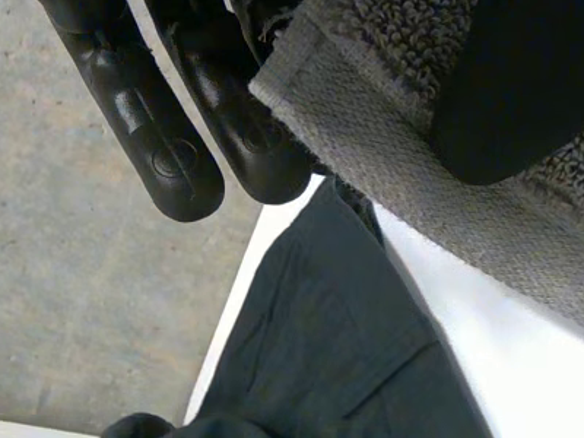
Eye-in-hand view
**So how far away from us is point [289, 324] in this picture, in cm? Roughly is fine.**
32cm.

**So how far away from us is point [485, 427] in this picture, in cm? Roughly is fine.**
18cm.

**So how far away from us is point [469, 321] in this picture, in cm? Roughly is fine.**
21cm.

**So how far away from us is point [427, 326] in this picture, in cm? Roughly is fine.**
22cm.

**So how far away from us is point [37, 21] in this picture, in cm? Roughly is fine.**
49cm.

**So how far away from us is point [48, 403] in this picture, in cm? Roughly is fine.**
58cm.

